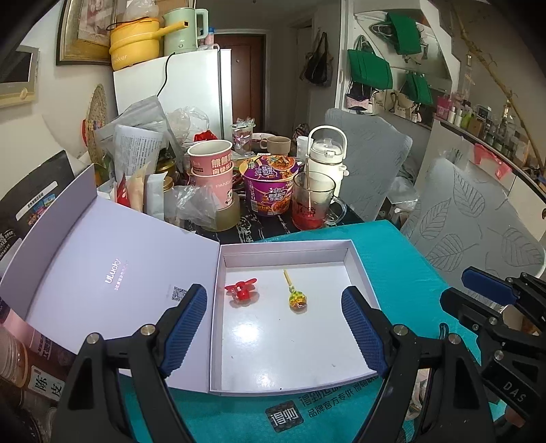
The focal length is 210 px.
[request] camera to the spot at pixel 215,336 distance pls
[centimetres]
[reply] 23.0 centimetres
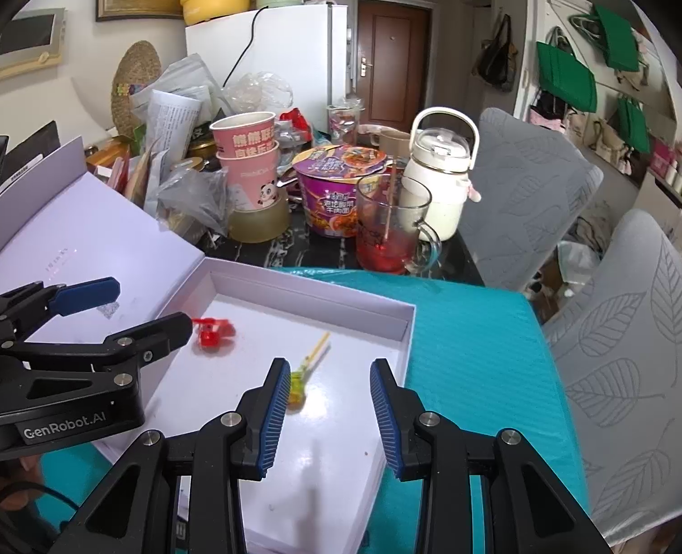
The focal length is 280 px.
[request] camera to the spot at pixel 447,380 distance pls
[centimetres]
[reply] 24.0 centimetres
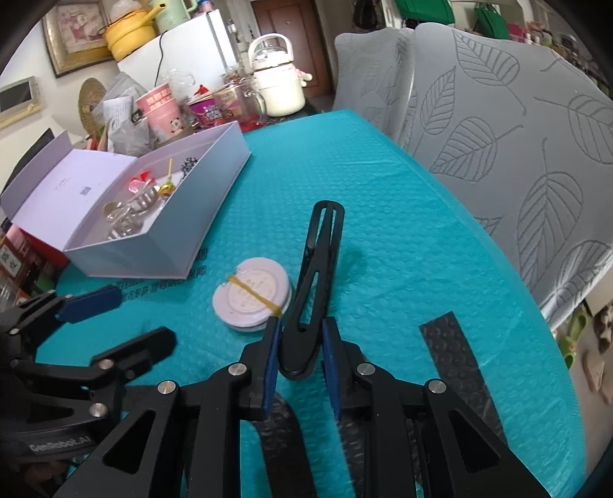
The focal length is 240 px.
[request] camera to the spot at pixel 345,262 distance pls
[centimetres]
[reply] 16.5 centimetres
